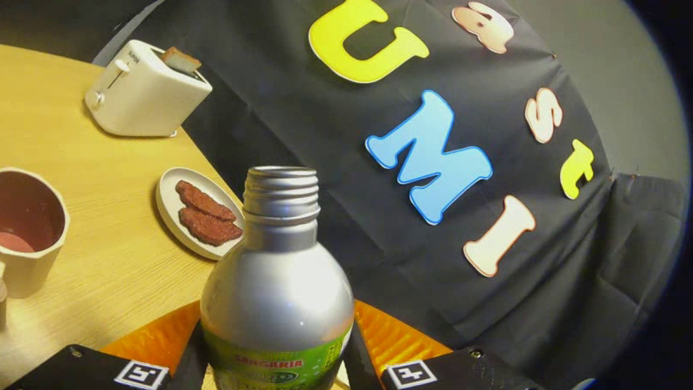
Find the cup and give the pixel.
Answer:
[18, 230]

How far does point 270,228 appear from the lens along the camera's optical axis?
9.2 centimetres

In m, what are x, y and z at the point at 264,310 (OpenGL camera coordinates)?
(-0.026, -0.045, -0.085)

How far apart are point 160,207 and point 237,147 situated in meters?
0.421

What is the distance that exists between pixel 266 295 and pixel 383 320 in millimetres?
63

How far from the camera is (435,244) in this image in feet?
2.675

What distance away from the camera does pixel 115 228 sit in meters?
0.262

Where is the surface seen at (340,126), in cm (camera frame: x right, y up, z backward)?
(-1.1, 21.0, -74.7)

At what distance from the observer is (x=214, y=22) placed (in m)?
0.661

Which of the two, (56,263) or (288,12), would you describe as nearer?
(56,263)

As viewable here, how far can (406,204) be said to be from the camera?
0.792 m

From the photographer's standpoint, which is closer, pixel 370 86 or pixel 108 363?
pixel 108 363

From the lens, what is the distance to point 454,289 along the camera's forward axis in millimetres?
837

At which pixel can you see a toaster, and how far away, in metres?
(144, 94), 0.344 metres

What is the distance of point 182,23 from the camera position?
0.648 meters

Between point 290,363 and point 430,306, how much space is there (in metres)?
0.882

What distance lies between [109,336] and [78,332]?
0.033 meters

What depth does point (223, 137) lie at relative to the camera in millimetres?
720

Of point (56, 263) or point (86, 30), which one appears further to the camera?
point (86, 30)
